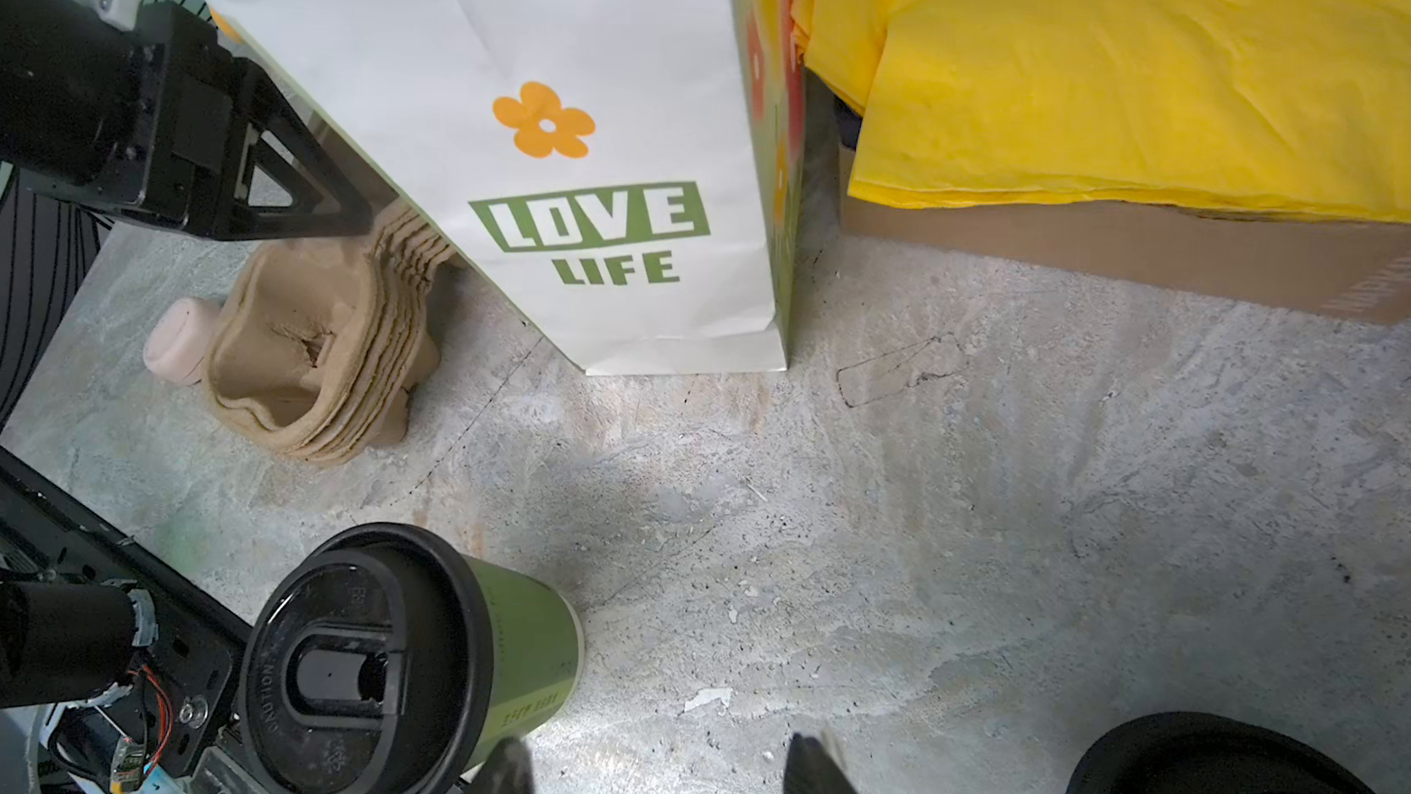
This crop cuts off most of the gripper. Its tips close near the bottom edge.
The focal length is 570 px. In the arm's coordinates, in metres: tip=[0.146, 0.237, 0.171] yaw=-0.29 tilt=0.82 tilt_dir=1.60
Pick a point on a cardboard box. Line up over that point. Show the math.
Cardboard box: at (1334, 262)
Spot straight below the gripper: (774, 684)
Error right in the picture ≈ 0.205 m
Error up in the picture ≈ 0.133 m
Picture right, in the arm's axes = (cos(yaw), sin(yaw)) = (cos(-0.29), sin(-0.29)) = (0.958, -0.286)
Picture up, in the arm's axes = (-sin(yaw), cos(yaw)) = (0.286, 0.958)
Move = error right × picture right + error up × picture up = 0.205 × (0.958, -0.286) + 0.133 × (0.286, 0.958) = (0.234, 0.069) m
Goal = tip + move = (0.146, 0.237) + (0.234, 0.069) = (0.380, 0.306) m
Length of the move = √(0.234² + 0.069²) = 0.244 m
Lined up before the move (within 0.02 m)? 0.244 ≥ 0.02, so no
